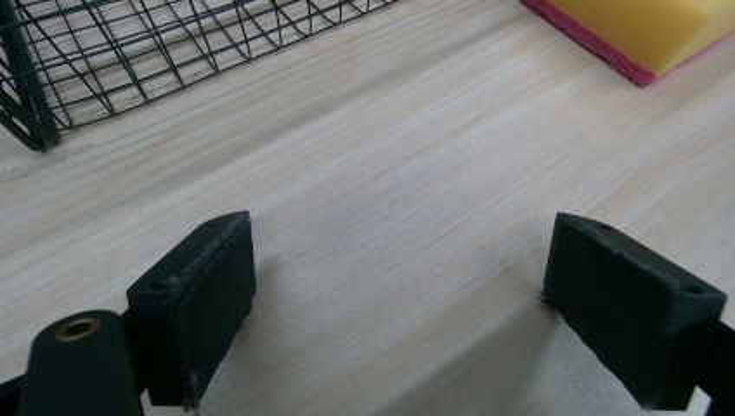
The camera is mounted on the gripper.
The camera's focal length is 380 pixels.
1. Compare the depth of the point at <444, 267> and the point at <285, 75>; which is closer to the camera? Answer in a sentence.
Comparing how far the point at <444, 267> and the point at <285, 75> are from the camera, the nearer is the point at <444, 267>.
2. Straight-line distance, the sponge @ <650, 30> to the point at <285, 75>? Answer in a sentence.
The sponge @ <650, 30> and the point at <285, 75> are 13.3 centimeters apart.
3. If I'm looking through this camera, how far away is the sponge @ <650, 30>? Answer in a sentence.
The distance from the camera to the sponge @ <650, 30> is 13.2 centimeters.
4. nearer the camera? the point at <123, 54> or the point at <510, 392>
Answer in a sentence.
Of the point at <123, 54> and the point at <510, 392>, the one in front from the camera's view is the point at <510, 392>.
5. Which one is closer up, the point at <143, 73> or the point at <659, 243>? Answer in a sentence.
Looking at the point at <143, 73> and the point at <659, 243>, what sits nearer the lens is the point at <659, 243>.
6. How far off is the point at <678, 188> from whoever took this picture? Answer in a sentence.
The range from the camera to the point at <678, 188> is 12.3 centimeters.
